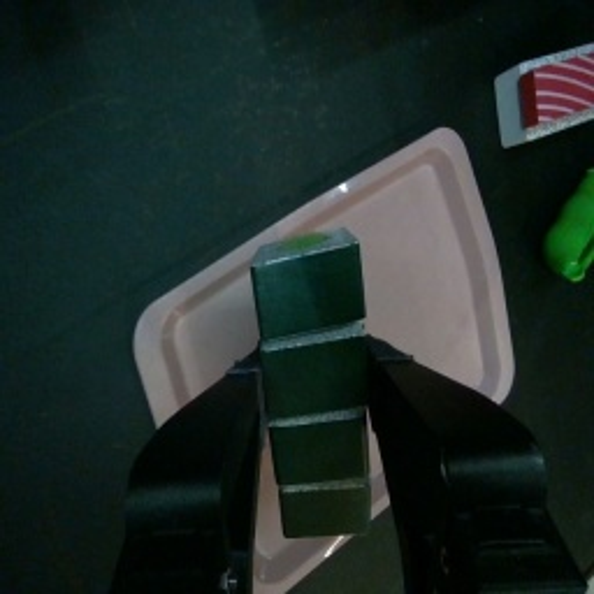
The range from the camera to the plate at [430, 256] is 23.7 cm.
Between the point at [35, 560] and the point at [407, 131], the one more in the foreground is the point at [35, 560].
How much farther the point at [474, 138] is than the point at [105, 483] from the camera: 5.4 cm.
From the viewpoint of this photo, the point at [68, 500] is 18.5 cm away.
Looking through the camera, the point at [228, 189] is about 19.9 cm away.
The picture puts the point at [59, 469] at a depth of 18.3 cm.
